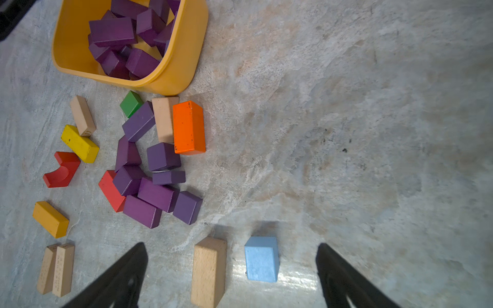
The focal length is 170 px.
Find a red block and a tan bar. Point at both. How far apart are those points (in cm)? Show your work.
Red block: pixel (109, 190), depth ≈ 28.5 cm
Tan bar: pixel (208, 269), depth ≈ 20.3 cm
Offset across the image ≈ 19.0 cm
Depth offset = 28.5 - 20.3 = 8.2 cm
Distance = √(offset across the image² + depth offset²) = √(19.0² + 8.2²) = 20.7 cm
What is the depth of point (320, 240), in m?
0.19
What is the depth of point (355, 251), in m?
0.18
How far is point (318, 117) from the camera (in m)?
0.20
